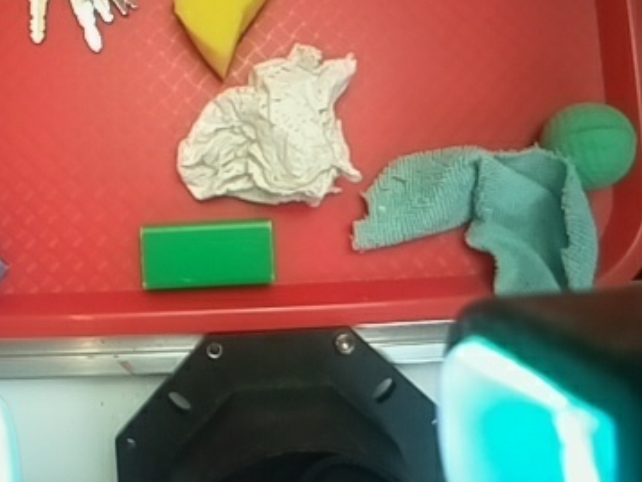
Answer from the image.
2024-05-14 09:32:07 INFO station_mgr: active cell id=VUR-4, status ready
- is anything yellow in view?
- Yes, a yellow object at the top
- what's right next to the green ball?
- A crumpled teal cloth is next to the green ball.
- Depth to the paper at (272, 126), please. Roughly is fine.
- 25cm
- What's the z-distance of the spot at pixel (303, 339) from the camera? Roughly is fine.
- 28cm
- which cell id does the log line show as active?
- The active cell id is VUR-4.
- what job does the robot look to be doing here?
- Picking or sorting items in a tray
